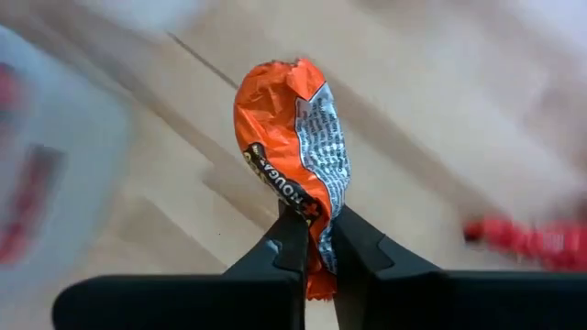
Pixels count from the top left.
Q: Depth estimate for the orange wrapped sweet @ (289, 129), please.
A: approx. 0.093 metres
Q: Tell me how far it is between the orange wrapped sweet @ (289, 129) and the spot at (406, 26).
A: approx. 0.129 metres
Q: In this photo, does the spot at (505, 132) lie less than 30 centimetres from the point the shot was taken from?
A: yes
